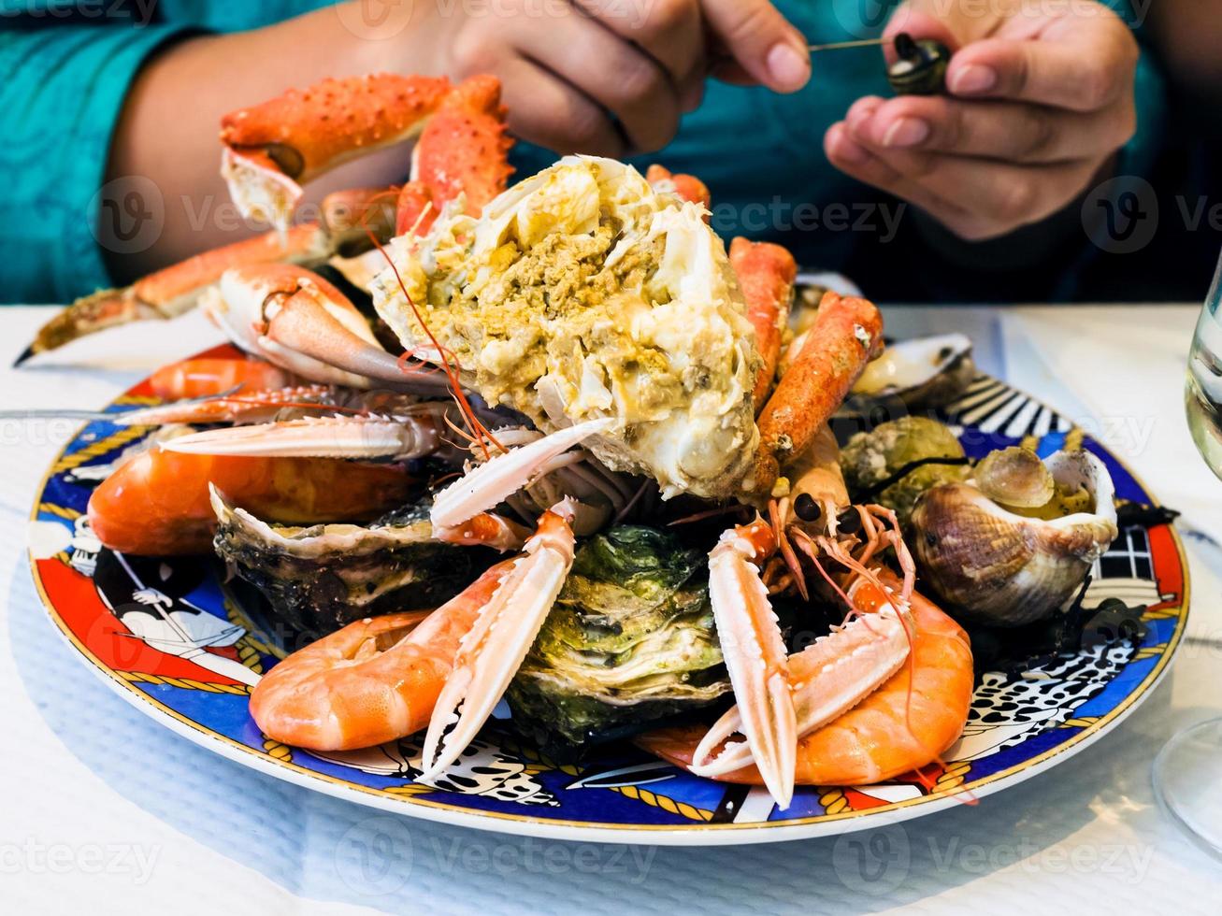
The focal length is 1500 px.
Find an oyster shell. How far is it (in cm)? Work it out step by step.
Pixel: (342, 566)
Edges: (218, 552), (489, 565)
Apparent span = sqrt((489 - 218)**2 + (565 - 552)**2) = 271 px
Actual span ~ 7.1 cm
Depth = focal length * actual span / apparent span = 1500 * 7.1 / 271 = 39.3 cm
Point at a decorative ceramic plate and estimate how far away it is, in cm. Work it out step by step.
Pixel: (612, 788)
Edges: (64, 634), (1142, 694)
Apparent span = sqrt((1142 - 64)**2 + (694 - 634)**2) = 1080 px
Actual span ~ 26.8 cm
Depth = focal length * actual span / apparent span = 1500 * 26.8 / 1080 = 37.2 cm
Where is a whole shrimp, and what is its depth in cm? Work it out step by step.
Pixel: (867, 722)
Edges: (681, 765), (970, 664)
Apparent span = sqrt((970 - 681)**2 + (765 - 664)**2) = 306 px
Actual span ~ 7.2 cm
Depth = focal length * actual span / apparent span = 1500 * 7.2 / 306 = 35.3 cm
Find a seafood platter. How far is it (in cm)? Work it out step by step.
Pixel: (580, 512)
Edges: (40, 350), (1170, 640)
Apparent span = sqrt((1170 - 40)**2 + (640 - 350)**2) = 1167 px
Actual span ~ 30.0 cm
Depth = focal length * actual span / apparent span = 1500 * 30.0 / 1167 = 38.6 cm
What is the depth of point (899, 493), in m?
0.447
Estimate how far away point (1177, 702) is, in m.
0.415
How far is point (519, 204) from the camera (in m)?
0.367
